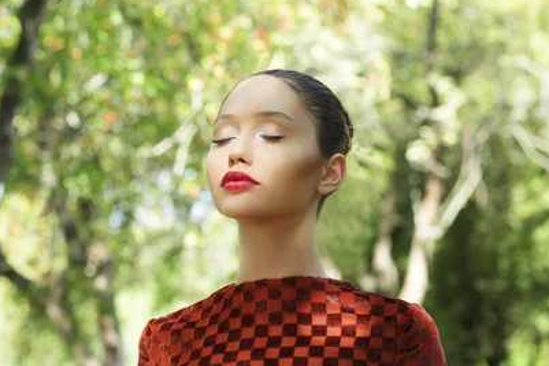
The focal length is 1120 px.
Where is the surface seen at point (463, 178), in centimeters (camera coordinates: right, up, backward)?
(281, 6, -1669)

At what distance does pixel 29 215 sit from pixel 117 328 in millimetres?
1813

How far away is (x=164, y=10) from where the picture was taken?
27.2 ft

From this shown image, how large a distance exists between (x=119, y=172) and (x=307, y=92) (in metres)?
7.55

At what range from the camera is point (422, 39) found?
1548cm

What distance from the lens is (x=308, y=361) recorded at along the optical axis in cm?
189

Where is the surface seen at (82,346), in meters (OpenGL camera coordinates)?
(-1.70, -1.45, -9.87)

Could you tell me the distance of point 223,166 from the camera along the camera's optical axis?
2026 mm

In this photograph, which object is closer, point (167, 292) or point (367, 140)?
point (367, 140)

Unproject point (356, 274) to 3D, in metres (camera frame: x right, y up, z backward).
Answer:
(1.30, -1.45, -17.71)

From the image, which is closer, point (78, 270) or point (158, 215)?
point (78, 270)

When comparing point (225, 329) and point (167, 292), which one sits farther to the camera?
point (167, 292)

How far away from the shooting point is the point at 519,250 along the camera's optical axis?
72.5 ft

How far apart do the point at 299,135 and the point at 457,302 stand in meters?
20.9

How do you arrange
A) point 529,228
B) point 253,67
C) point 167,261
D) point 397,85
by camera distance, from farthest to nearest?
point 529,228, point 397,85, point 167,261, point 253,67

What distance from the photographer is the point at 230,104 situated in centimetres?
209

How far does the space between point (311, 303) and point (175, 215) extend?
8.33m

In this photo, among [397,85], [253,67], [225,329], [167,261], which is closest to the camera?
[225,329]

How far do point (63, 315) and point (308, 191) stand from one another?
7.01 m

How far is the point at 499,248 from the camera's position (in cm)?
2195

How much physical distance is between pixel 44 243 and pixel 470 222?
12.2 metres

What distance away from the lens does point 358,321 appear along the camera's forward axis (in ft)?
6.38

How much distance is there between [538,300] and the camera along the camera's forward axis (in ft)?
73.8
